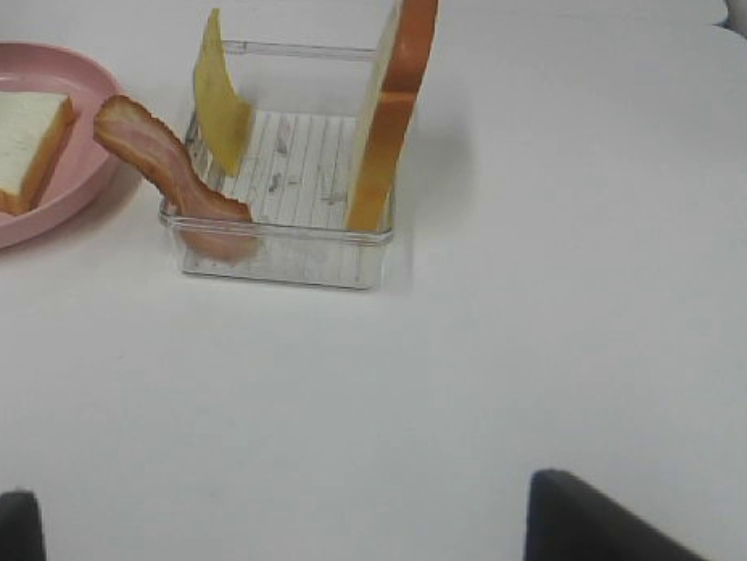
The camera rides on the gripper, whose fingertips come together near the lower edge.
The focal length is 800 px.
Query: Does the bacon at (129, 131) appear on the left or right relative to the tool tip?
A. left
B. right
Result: A. left
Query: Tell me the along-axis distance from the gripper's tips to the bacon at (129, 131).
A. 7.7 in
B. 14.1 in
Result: B. 14.1 in
